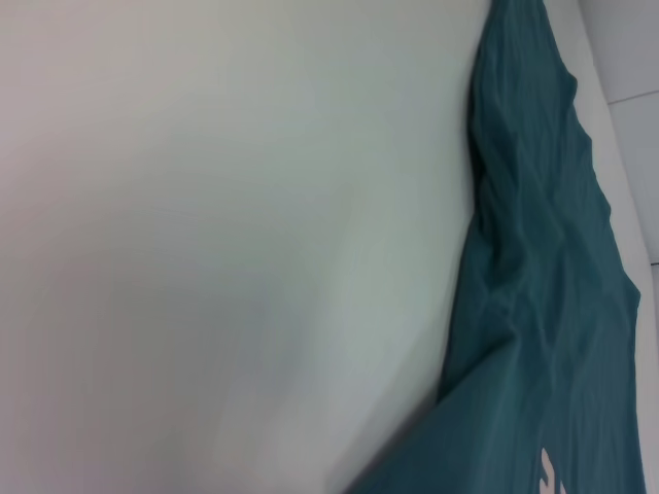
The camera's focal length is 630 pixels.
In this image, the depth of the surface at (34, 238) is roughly 12.1 cm.
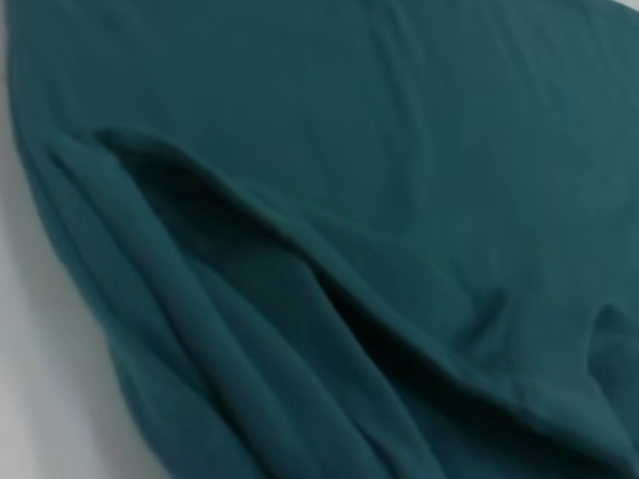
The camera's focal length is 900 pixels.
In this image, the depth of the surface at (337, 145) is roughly 35.1 cm.
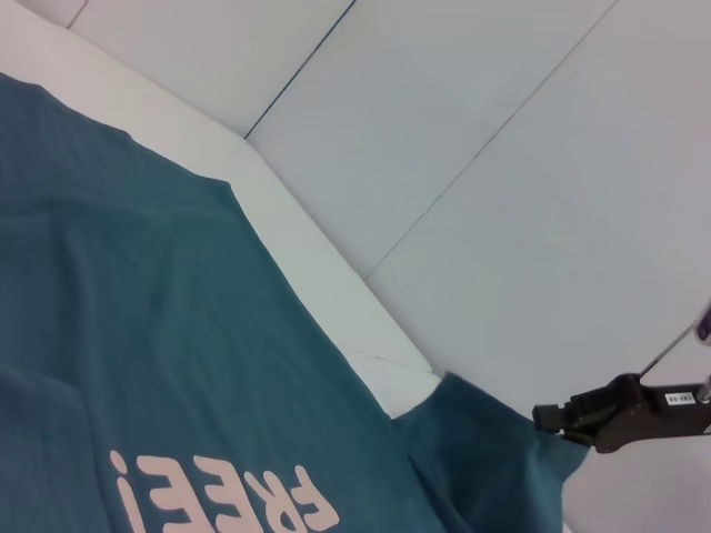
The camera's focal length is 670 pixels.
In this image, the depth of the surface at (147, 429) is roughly 37.6 cm.
